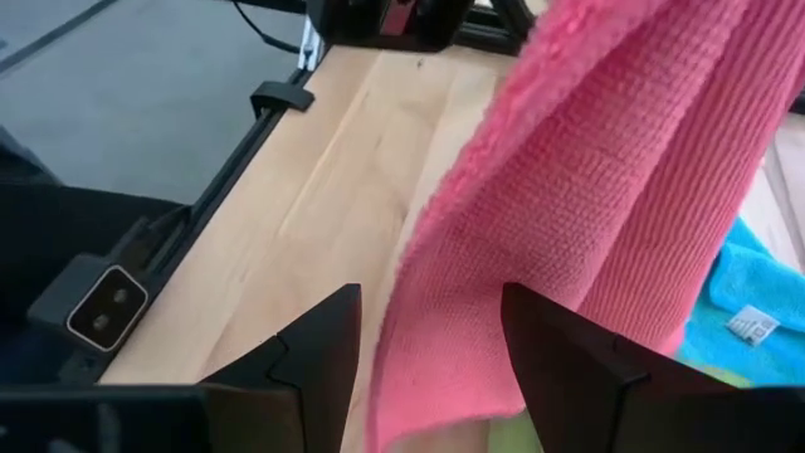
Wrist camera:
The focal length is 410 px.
Query: Does reaching the small white tag seen at (750, 325) mean moving the hand left or right?
Result: right
Query: If I want the jaws centered on the pink towel seen at (582, 208) vertically in the wrist view, how far up or down do I go? Answer in centimetres. Number only. Count down as positive.
Result: -2.6
Query: Left/right offset of the blue towel seen at (750, 281) with respect to the end effector? Answer in centimetres. Number only. Positive means left.
Result: -24.0
Query: Would the hand remain short of the small white tag seen at (750, 325) following a 30cm forward move along its axis? Write 1 for yes and 0 for no.
Result: 0
